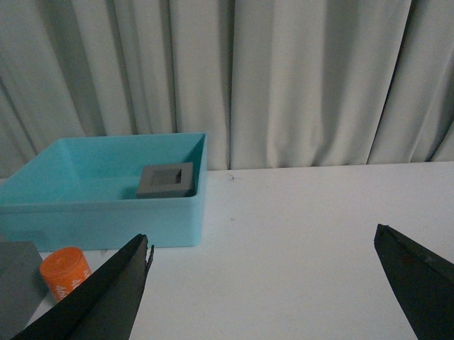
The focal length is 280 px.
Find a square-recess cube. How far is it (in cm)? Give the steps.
Pixel: (163, 180)
Opposite edges: (140, 181), (192, 179)
Size in pixels = √((192 - 140)² + (181 - 179)²) = 52 px
Physical size ≈ 8.7 cm
Depth = focal length × physical size / size in pixels = 280 × 8.7 / 52 = 46.8 cm
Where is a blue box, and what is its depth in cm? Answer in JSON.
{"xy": [50, 194], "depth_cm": 55.1}
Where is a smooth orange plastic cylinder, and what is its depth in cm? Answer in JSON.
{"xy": [65, 268], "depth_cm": 31.9}
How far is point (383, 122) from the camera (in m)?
0.61
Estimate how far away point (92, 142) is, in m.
0.60
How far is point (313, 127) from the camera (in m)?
0.62
